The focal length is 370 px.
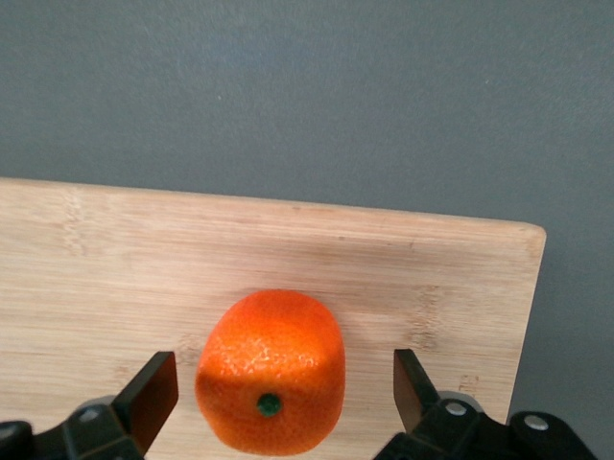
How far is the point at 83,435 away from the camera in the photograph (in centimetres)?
9.6

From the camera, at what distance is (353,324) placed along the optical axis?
0.650ft

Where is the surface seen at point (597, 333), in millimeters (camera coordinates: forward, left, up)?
(215, -167, -58)

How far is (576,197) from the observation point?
20.0cm

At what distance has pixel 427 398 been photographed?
11.4cm

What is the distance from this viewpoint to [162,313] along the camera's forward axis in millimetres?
198

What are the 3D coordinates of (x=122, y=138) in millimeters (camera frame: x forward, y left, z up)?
(191, 97, 49)

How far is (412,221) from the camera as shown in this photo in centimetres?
18.8

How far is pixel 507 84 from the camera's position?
188mm

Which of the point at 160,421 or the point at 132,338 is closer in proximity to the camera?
the point at 160,421

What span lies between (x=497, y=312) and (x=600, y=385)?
9.2 centimetres

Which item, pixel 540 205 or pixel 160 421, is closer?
pixel 160 421

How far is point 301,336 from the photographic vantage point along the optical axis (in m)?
0.151

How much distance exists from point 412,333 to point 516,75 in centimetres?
14.4

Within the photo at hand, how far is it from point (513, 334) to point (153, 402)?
17.9 cm

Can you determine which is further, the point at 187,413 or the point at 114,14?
the point at 187,413

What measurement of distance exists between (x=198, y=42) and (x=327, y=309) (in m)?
0.147

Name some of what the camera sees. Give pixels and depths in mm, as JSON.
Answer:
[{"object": "dimpled orange", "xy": [271, 382], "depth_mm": 142}]
